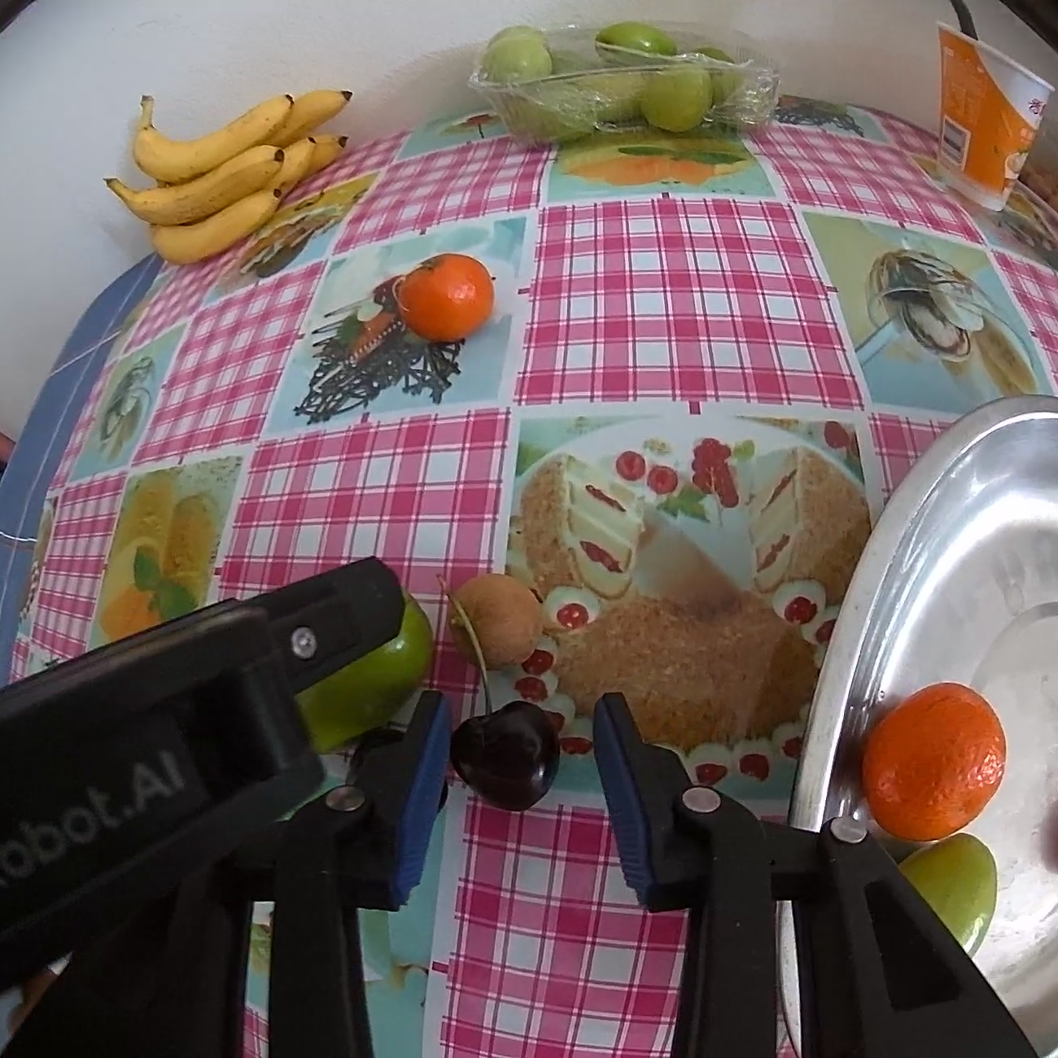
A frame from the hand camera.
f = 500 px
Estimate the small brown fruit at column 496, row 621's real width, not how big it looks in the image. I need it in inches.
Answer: Best guess: 0.9in.
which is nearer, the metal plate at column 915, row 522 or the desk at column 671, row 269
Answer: The metal plate, by the look of it.
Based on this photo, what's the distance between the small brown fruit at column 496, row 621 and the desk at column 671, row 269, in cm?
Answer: Straight line: 15.4cm.
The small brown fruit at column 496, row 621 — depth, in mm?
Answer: Roughly 123mm from the viewpoint.
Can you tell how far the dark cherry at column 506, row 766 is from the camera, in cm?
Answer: About 11.4cm from the camera.
